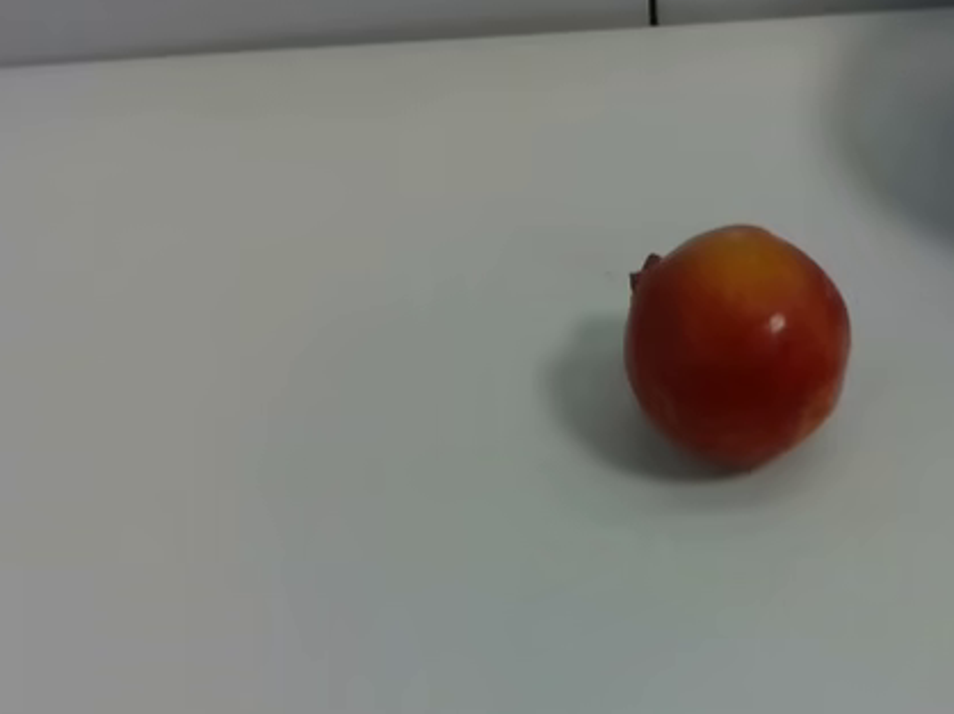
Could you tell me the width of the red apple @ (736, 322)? roughly 7.1 centimeters
